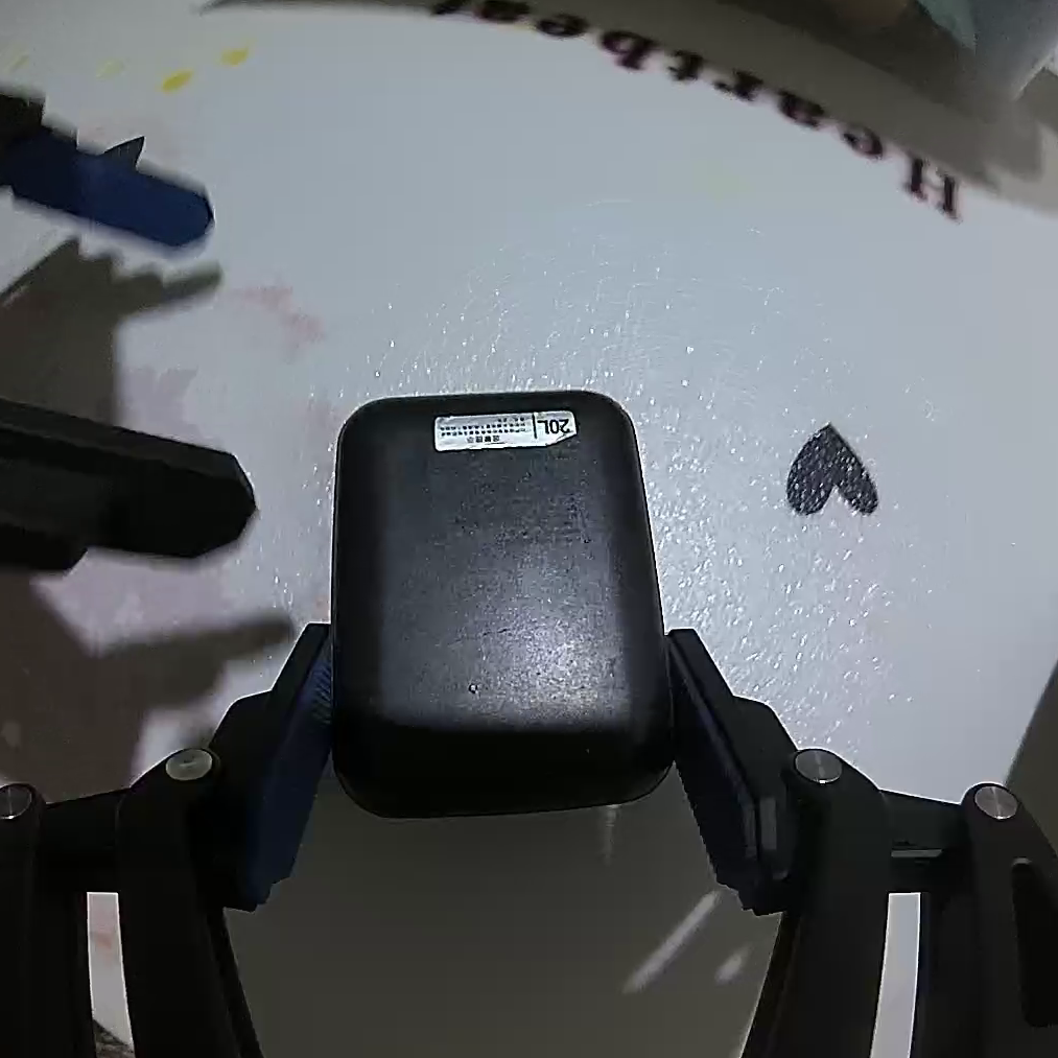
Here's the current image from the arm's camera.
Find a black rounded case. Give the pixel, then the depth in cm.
<497, 593>, 11 cm
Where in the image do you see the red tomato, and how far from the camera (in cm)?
This image doesn't seem to have a red tomato in it.
